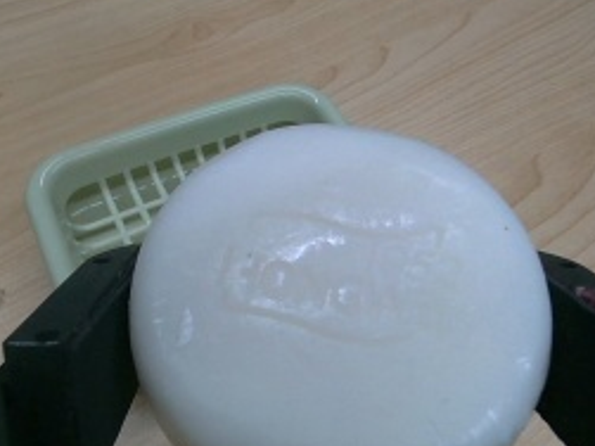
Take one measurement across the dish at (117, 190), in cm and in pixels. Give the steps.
True size ~ 11.6 cm
Edges: (37, 229), (309, 89)
Size in pixels = sqrt((309 - 37)**2 + (229 - 89)**2) = 306 px
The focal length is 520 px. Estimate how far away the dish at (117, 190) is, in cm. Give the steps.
Depth = focal length * true size / size in pixels = 520 * 11.6 / 306 = 19.7 cm
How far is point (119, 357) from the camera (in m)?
0.079
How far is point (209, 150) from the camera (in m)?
0.209
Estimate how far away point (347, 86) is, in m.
0.259
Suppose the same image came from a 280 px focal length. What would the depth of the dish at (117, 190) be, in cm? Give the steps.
Depth = focal length * true size / size in pixels = 280 * 11.6 / 306 = 10.6 cm
